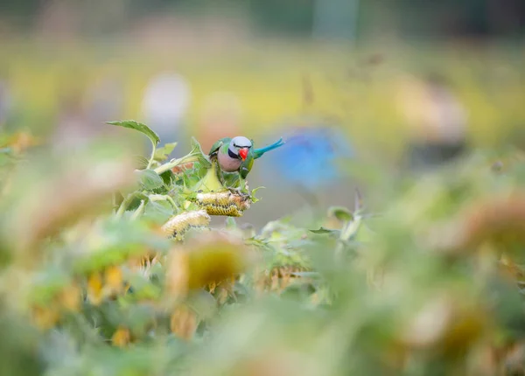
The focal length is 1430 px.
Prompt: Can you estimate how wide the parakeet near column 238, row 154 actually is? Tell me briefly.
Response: Roughly 0.11 m.

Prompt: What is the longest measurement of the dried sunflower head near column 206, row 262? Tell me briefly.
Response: I'd put the dried sunflower head near column 206, row 262 at 0.15 m.

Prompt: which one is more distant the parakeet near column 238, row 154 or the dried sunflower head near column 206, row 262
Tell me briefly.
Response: The parakeet is the more distant one.

